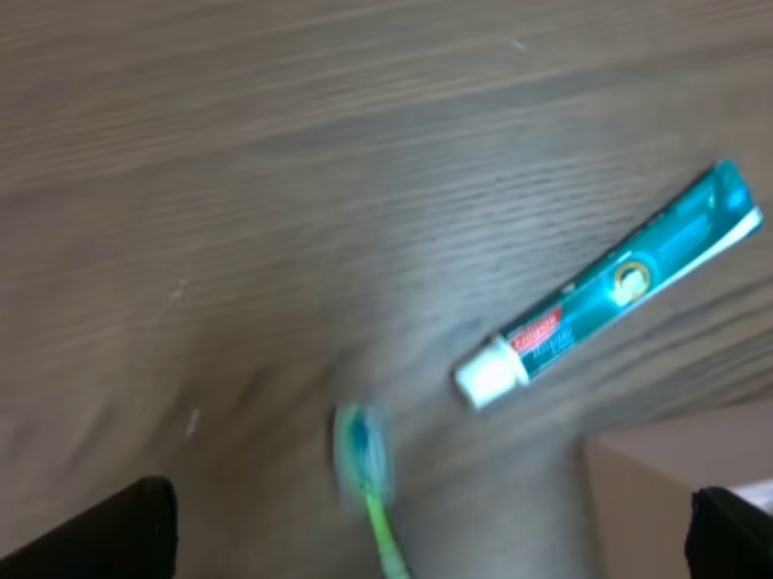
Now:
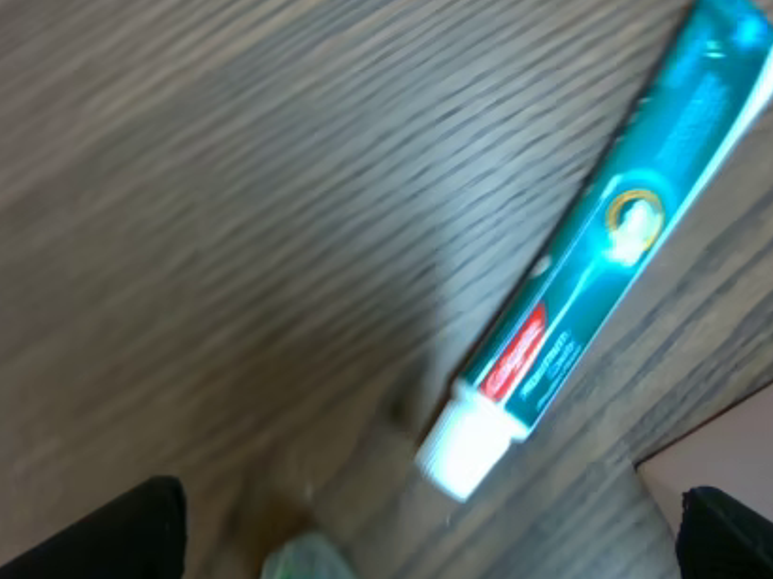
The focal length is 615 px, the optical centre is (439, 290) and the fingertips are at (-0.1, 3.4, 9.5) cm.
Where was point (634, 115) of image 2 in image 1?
[652, 222]
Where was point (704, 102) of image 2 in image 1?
[696, 229]
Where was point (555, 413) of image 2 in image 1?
[543, 383]
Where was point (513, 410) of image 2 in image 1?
[525, 363]
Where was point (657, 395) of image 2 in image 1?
[611, 398]
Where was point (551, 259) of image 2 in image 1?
[575, 285]
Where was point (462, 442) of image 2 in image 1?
[490, 368]
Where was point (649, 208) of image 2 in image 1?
[641, 277]
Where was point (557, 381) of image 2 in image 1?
[556, 357]
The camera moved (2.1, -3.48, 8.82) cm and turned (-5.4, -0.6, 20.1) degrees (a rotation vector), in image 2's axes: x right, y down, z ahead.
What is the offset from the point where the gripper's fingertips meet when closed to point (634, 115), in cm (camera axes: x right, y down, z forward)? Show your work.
Same point in image 1: (652, 222)
Lens distortion: small
Corrected for the turn = (652, 222) rotated by (5.4, 0.6, -20.1) degrees = (616, 91)
Disparity in y = 91 - 115 = -24 px
Pixels from centre = 91 - 290 = -199 px
Depth = (focal length * move down - pixels from centre * move ahead) / disparity = (615 * (-3.48) - (-199) * 8.82) / (-24) = (-2140.2 - (-1755.18)) / (-24) = -385.02 / (-24) = 16.0 cm
Right of the camera = (x - centre x) * depth / focal length = (634 - 439) * 16.0 / 615 = 5.1 cm
Down from the camera = (y - centre y) * depth / focal length = (115 - 290) * 16.0 / 615 = -4.6 cm
Offset = (right, down, depth) - fingertips = (5.1, -4.6, 16.0) - (-0.1, 3.4, 9.5) = (5.2, -8.0, 6.5) cm
Between the fingers? no
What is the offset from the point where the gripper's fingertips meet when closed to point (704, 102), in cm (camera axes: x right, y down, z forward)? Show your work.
Same point in image 1: (696, 229)
Lens distortion: small
Corrected for the turn = (696, 229) rotated by (5.4, 0.6, -20.1) degrees = (661, 82)
Disparity in x = 661 - 704 = -43 px
Pixels from centre = 661 - 439 = 222 px
Depth = (focal length * move right - pixels from centre * move ahead) / disparity = (615 * 2.1 - 222 * 8.82) / (-43) = (1291.5 - 1958.04) / (-43) = -666.54 / (-43) = 15.5 cm
Right of the camera = (x - centre x) * depth / focal length = (704 - 439) * 15.5 / 615 = 6.7 cm
Down from the camera = (y - centre y) * depth / focal length = (102 - 290) * 15.5 / 615 = -4.7 cm
Offset = (right, down, depth) - fingertips = (6.7, -4.7, 15.5) - (-0.1, 3.4, 9.5) = (6.8, -8.1, 6.0) cm
Between the fingers? no
